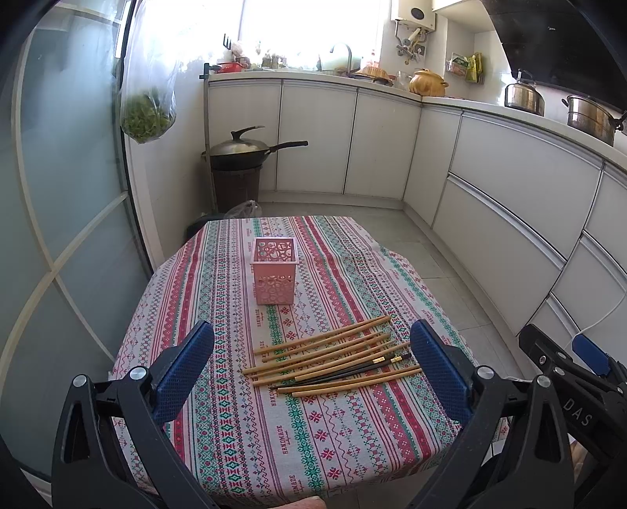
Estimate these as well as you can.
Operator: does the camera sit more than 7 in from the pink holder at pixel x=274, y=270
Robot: Yes
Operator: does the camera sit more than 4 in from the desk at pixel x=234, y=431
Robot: Yes
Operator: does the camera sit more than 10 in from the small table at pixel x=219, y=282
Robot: Yes
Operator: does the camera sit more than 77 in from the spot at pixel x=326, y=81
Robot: No
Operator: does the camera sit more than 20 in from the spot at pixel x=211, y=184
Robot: Yes
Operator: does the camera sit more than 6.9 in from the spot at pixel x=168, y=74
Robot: Yes
